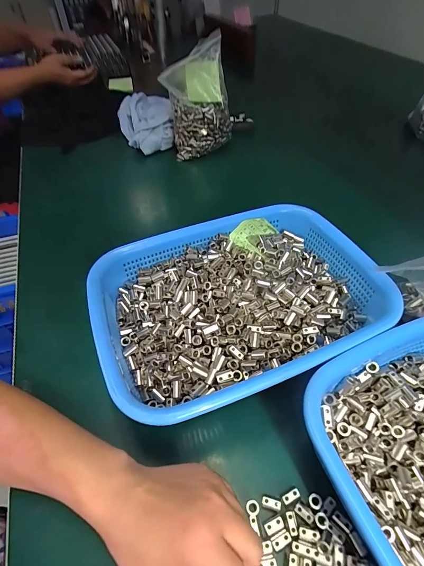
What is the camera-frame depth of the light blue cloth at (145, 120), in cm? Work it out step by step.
Edges: (145, 94), (145, 155)
Physical size parallel to the image plane ≈ 13.8 cm
Size in pixels = 155 − 94 = 61 px
Focal length ≈ 310 px
Depth = focal length × physical size ÷ size in pixels = 310 × 13.8 ÷ 61 = 70.1 cm
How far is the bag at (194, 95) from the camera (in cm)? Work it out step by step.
Edges: (199, 40), (212, 151)
Physical size parallel to the image plane ≈ 21.5 cm
Size in pixels = √((212 − 199)² + (151 − 40)²) = 112 px
Depth = focal length × physical size ÷ size in pixels = 310 × 21.5 ÷ 112 = 59.5 cm
